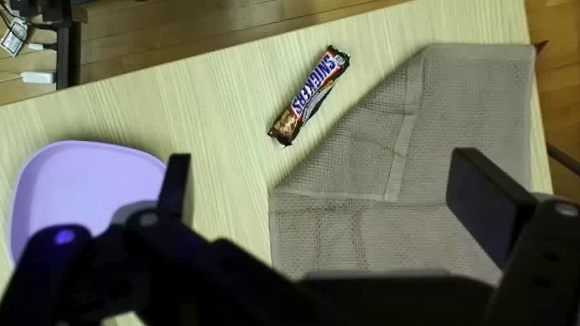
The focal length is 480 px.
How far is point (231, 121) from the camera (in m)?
0.562
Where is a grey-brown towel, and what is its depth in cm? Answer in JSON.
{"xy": [481, 102], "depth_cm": 58.3}
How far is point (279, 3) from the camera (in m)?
1.275
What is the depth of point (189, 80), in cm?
55.1
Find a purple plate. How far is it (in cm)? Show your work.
Position in the image: (85, 187)
Endpoints: (10, 213), (157, 158)
Size in pixels = sqrt((157 - 10)^2 + (213 - 158)^2) = 157 px
Actual size: about 17.0 cm
Depth = focal length * actual size / size in pixels = 480 * 17.0 / 157 = 52.0 cm
